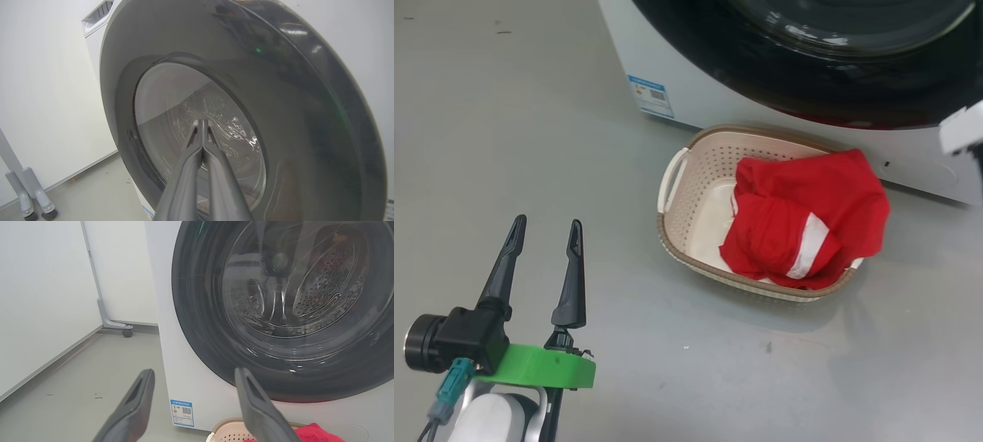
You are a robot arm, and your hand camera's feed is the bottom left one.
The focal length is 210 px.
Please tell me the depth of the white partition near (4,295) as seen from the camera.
0.654 metres

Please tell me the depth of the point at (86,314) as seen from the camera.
1.049 metres

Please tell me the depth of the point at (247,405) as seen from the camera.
0.077 metres

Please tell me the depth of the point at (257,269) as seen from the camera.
0.395 metres

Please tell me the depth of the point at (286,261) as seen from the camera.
0.380 metres

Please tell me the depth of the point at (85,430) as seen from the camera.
0.605 metres

